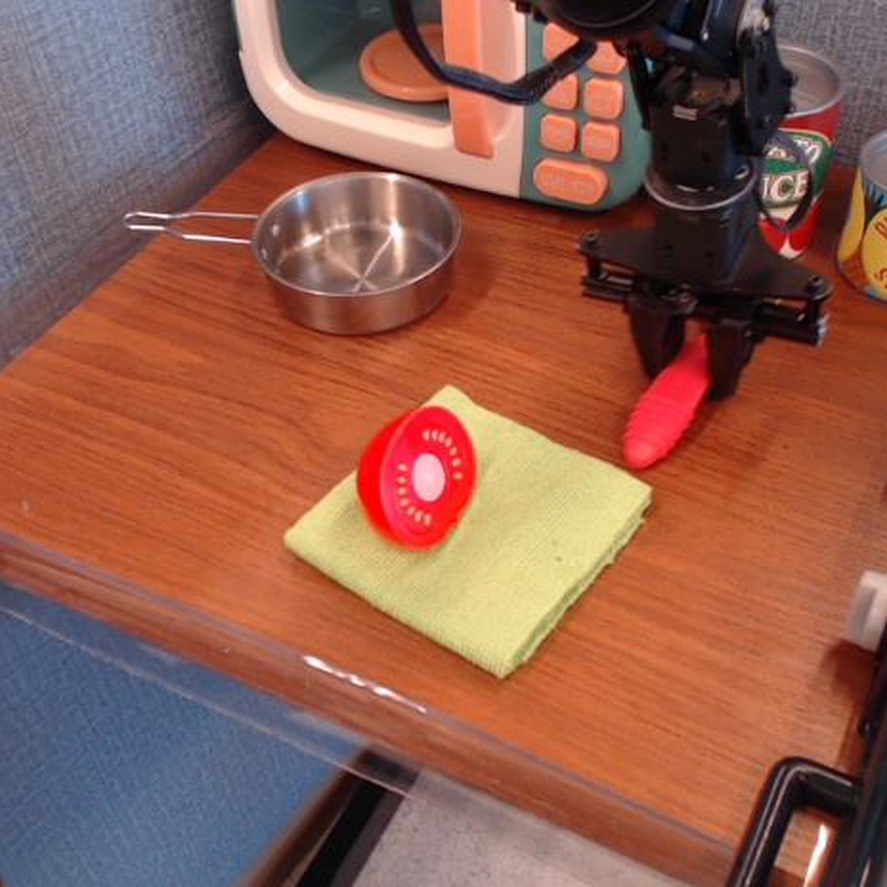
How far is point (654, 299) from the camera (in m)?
0.479
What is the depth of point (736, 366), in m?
0.479
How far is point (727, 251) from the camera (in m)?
0.441
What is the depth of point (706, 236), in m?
0.436
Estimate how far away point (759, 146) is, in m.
0.409
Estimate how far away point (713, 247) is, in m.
0.439
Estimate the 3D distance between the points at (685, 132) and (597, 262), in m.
0.091
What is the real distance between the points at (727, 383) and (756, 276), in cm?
5.4
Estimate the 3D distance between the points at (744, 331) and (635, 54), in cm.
12.2
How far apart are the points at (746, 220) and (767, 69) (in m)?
0.076
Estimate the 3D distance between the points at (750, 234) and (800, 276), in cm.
3.0
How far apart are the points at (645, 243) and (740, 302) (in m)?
0.046
